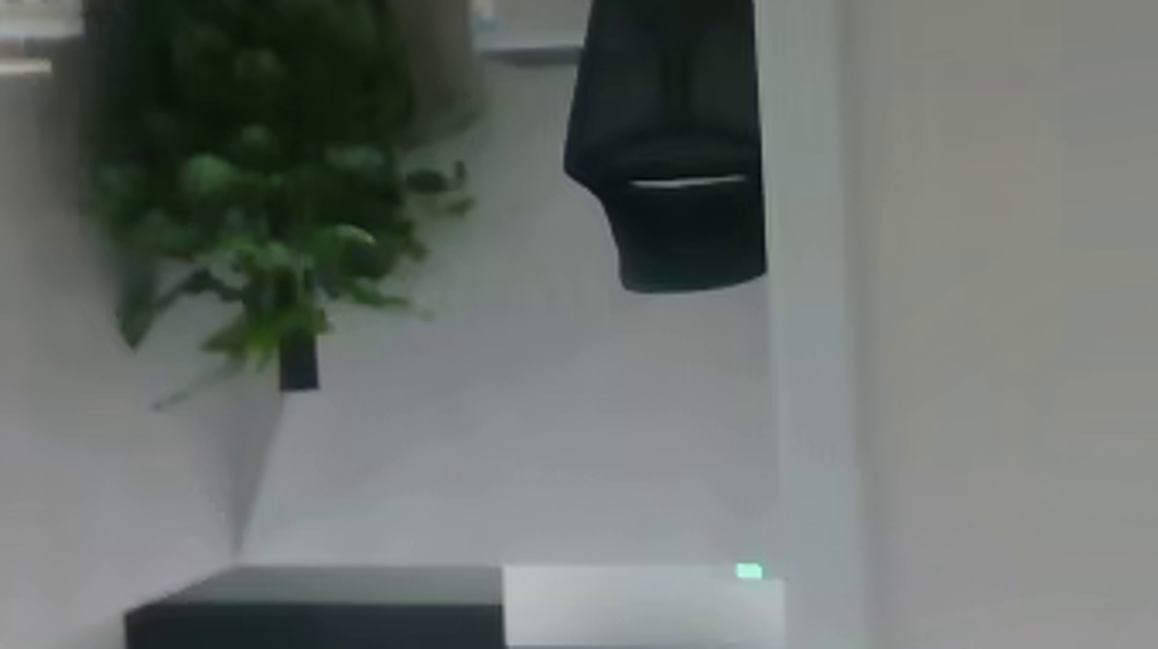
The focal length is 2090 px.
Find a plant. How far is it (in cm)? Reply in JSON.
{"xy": [264, 182], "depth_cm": 515.7}
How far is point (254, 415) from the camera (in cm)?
538.8
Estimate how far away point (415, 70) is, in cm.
527.3
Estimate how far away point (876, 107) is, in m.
1.638
